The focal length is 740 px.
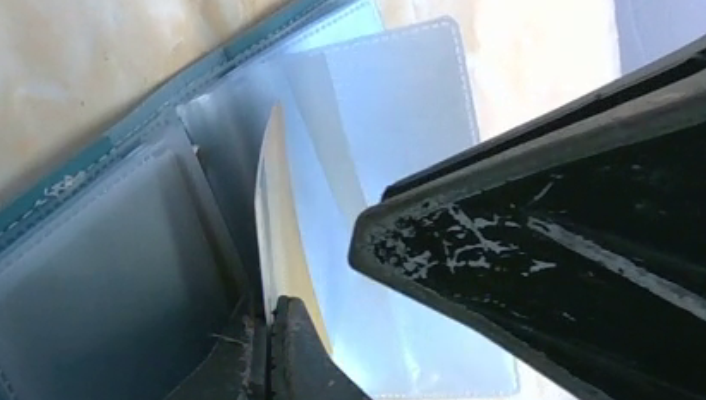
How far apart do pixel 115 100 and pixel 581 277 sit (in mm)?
89

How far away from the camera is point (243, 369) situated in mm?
100

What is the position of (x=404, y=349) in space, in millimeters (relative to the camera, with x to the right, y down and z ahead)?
(13, 39, 195)

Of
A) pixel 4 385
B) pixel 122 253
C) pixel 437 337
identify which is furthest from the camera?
pixel 437 337

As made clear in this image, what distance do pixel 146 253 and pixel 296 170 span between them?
46mm

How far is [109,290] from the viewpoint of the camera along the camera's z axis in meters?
0.127

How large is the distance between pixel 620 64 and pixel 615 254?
1.371 feet

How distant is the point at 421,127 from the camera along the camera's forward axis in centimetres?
17.9

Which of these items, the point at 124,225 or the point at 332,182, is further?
the point at 332,182

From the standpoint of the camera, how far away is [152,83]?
0.146 metres

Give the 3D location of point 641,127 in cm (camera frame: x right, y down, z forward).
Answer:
(4.1, -1.0, 11.3)

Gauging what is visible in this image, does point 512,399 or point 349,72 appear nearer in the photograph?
point 349,72

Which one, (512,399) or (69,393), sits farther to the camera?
(512,399)

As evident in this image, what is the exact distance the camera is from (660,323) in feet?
0.401

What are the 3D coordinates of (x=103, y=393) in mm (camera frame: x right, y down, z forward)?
(-44, 34, 124)

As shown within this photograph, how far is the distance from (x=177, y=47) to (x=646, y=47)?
449 millimetres

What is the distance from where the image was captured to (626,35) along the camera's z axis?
51.1 centimetres

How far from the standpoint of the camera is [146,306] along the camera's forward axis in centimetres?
13.3

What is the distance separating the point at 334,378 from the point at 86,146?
0.066 meters

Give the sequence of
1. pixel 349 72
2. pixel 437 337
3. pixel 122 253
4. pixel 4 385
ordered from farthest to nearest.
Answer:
1. pixel 437 337
2. pixel 349 72
3. pixel 122 253
4. pixel 4 385

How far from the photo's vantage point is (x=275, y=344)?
11.3cm

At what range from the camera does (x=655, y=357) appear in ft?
0.408
